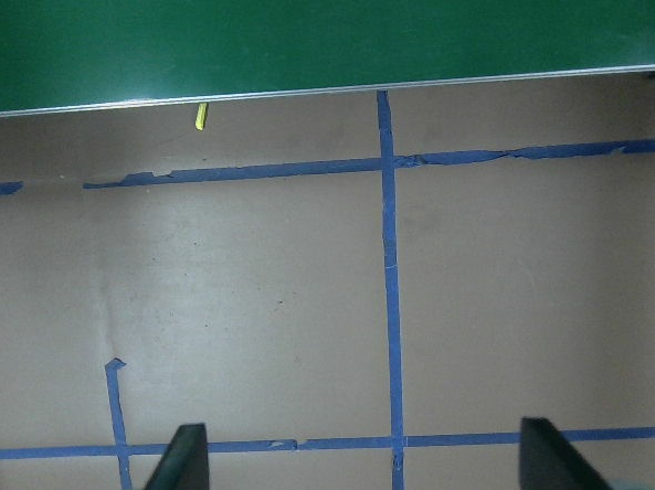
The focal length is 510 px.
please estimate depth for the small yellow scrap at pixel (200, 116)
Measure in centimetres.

Somewhere near 39.9 cm.

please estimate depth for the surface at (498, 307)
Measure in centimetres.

Somewhere near 42.5 cm.

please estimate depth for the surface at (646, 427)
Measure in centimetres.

Somewhere near 43.6 cm.

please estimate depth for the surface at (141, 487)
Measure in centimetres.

Somewhere near 46.4 cm.

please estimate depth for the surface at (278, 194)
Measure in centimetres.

Somewhere near 41.8 cm.

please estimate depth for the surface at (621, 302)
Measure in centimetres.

Somewhere near 42.1 cm.

